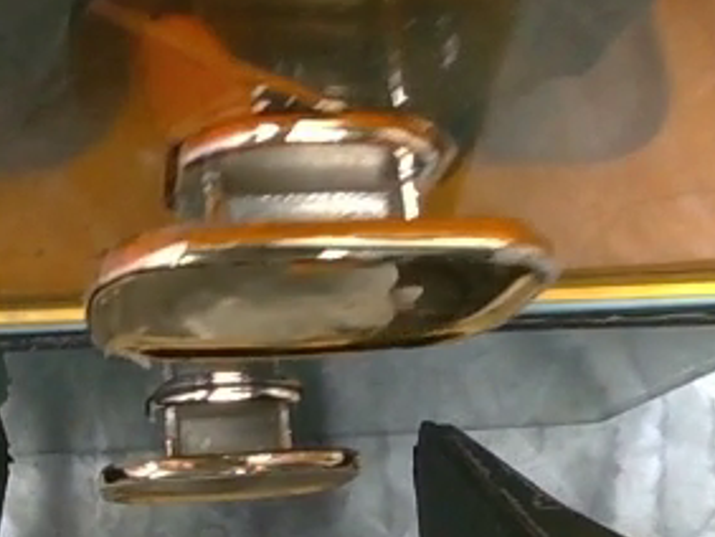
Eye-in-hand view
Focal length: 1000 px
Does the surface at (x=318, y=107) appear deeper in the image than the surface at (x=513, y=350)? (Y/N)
N
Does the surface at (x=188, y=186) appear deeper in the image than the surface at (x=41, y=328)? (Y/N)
N
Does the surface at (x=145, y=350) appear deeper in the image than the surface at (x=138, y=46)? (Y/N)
Y
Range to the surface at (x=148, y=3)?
61 mm
